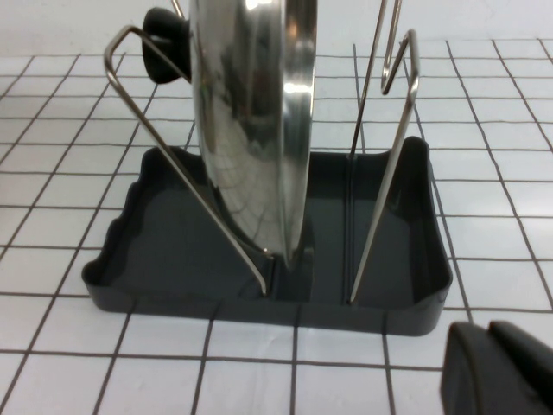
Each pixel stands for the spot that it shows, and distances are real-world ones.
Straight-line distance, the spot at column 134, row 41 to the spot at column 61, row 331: 14.5 in.
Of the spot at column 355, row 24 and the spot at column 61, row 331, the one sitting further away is the spot at column 355, row 24.
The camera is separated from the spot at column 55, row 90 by 19.9 in.
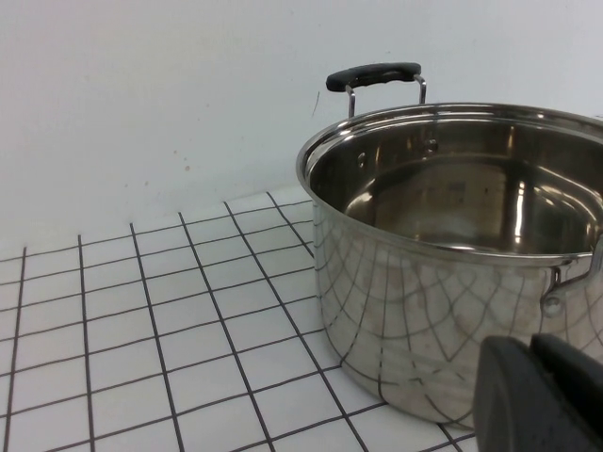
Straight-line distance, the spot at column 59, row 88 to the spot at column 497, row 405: 18.9 in.
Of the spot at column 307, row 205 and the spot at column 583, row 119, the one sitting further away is the spot at column 307, row 205.
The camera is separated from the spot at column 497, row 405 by 3.8 in.
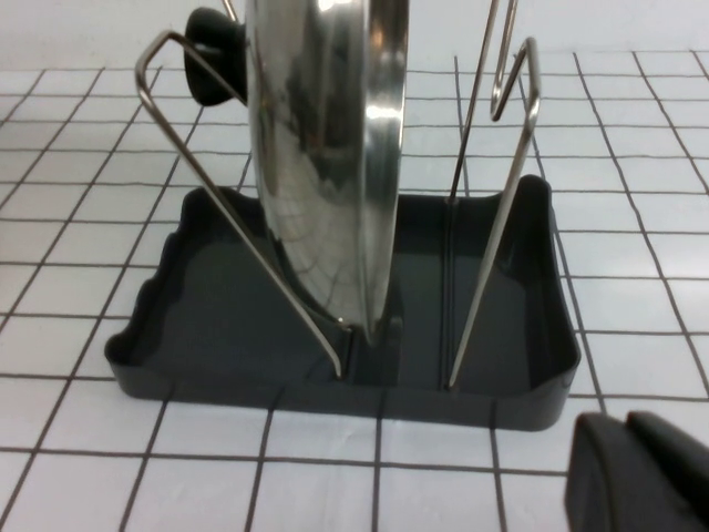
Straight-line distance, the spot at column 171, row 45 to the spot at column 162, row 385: 13.9 in.
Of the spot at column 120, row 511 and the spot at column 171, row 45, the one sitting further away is the spot at column 171, row 45.
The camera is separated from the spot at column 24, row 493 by 11.1 in.
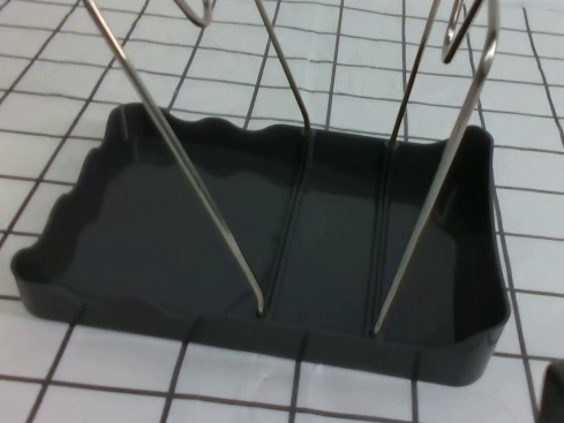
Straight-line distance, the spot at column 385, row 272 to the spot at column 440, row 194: 2.6 in.
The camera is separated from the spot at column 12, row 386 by 11.3 in.
